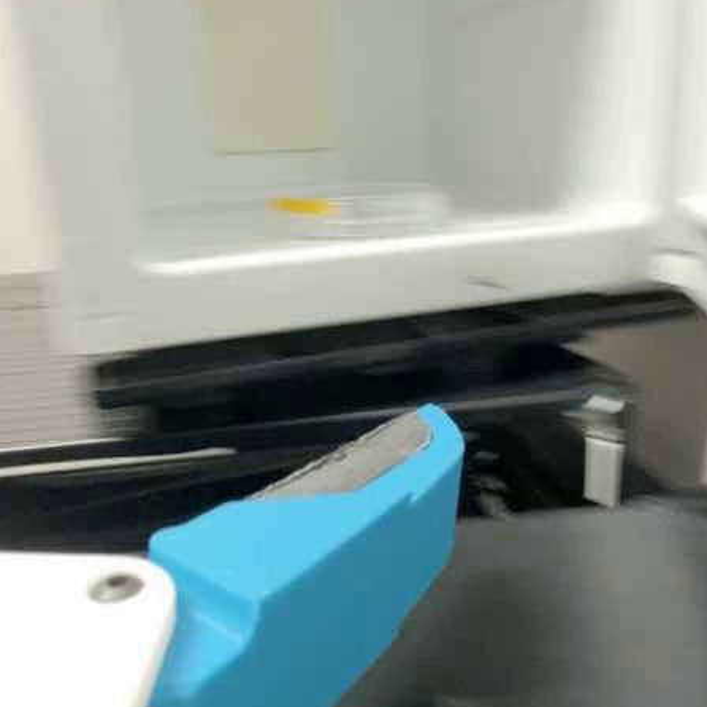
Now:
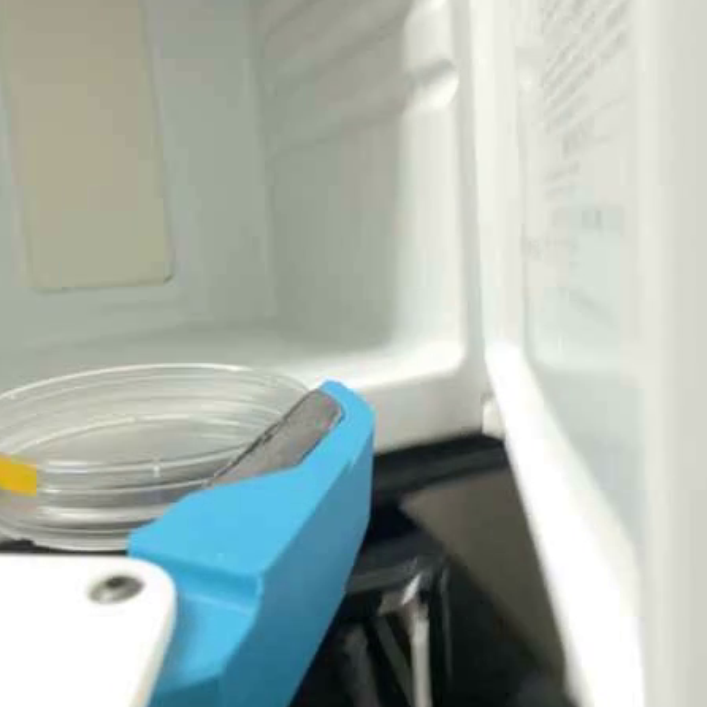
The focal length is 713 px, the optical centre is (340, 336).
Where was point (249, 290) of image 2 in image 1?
[396, 163]
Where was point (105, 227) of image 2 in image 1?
[270, 93]
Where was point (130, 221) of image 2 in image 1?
[293, 88]
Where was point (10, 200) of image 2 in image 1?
[188, 62]
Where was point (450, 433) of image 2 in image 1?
[618, 283]
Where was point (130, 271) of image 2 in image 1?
[290, 138]
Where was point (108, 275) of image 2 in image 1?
[270, 140]
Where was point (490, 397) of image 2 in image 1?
[666, 250]
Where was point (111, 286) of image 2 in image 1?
[272, 151]
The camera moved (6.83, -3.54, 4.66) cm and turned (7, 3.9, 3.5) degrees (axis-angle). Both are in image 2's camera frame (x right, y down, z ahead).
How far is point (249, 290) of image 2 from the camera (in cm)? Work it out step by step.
In image 1: (396, 163)
Lens distortion: small
With the camera's turn undone = (396, 163) rotated by (-7, -3.9, -3.5) degrees = (339, 252)
Disparity in x = 339 - 249 = 90 px
Pixels from centre = 339 - 340 = -1 px
Depth = (focal length * move right - pixels from centre * move ahead) / disparity = (713 * 6.83 - (-1) * 4.66) / 90 = (4869.79 - (-4.66)) / 90 = 4874.45 / 90 = 54.2 cm
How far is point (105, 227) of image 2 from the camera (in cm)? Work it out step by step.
In image 1: (270, 93)
Lens distortion: small
With the camera's turn undone = (270, 93) rotated by (-7, -3.9, -3.5) degrees = (212, 191)
Disparity in x = 212 - 105 = 107 px
Pixels from centre = 212 - 340 = -128 px
Depth = (focal length * move right - pixels from centre * move ahead) / disparity = (713 * 6.83 - (-128) * 4.66) / 107 = (4869.79 - (-596.48)) / 107 = 5466.27 / 107 = 51.1 cm
